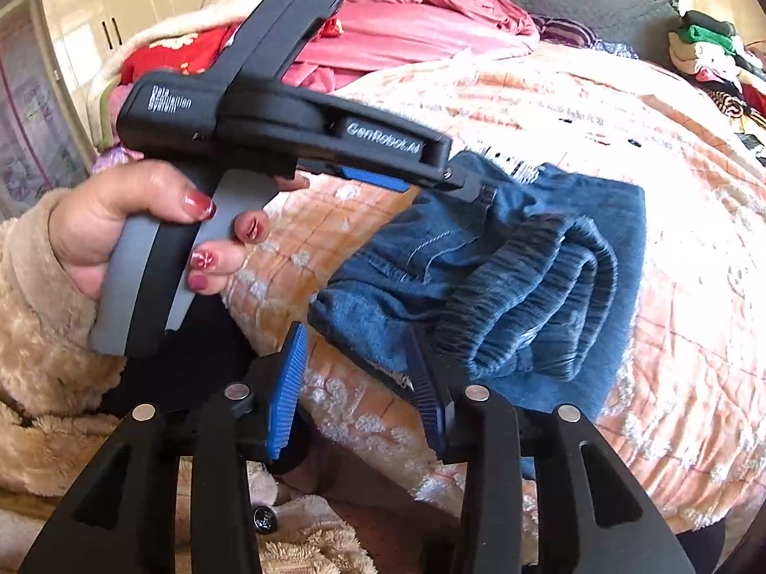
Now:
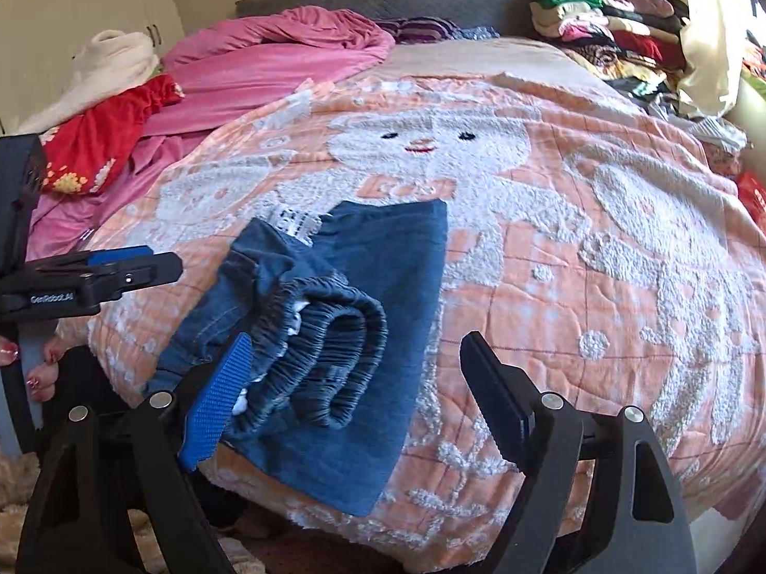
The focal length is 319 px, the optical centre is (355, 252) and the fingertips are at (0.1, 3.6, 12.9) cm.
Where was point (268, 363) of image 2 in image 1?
[527, 290]
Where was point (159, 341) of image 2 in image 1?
[316, 256]
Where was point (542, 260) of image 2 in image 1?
[705, 270]
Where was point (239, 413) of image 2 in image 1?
[476, 343]
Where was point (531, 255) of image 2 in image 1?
[698, 263]
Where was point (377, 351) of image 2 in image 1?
[605, 308]
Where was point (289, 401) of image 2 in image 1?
[533, 340]
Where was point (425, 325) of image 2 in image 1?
[633, 296]
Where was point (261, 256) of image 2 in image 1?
[497, 184]
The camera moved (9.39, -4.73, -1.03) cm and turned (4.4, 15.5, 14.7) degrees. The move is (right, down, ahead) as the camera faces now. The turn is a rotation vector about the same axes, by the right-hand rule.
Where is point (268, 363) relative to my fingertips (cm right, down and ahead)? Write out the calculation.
In image 1: (527, 290)
Lens distortion: too large to triangulate
Estimated depth ≈ 16.1 cm
Right of the camera ≈ -4.8 cm
Down from the camera ≈ 6.0 cm
Offset = (right, down, depth) − fingertips = (-4.8, 6.0, 16.1) − (0.1, 3.6, 12.9) = (-4.9, 2.4, 3.2) cm
Between the fingers? no
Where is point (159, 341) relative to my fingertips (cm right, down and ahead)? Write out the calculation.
In image 1: (316, 256)
Lens distortion: too large to triangulate
Estimated depth ≈ 26.1 cm
Right of the camera ≈ -19.3 cm
Down from the camera ≈ 8.8 cm
Offset = (right, down, depth) − fingertips = (-19.3, 8.8, 26.1) − (0.1, 3.6, 12.9) = (-19.4, 5.2, 13.2) cm
Between the fingers? no
